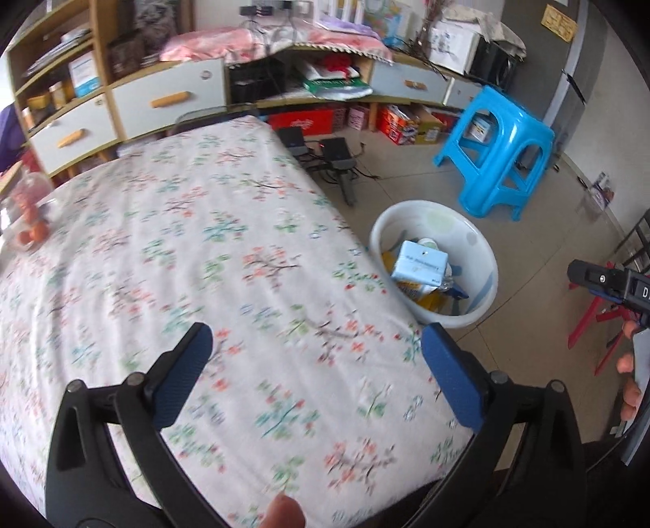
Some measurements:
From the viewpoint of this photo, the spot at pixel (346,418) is 16.4 cm away.
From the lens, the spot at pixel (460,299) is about 34.1 cm away.
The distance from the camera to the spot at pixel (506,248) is 73.8 cm.
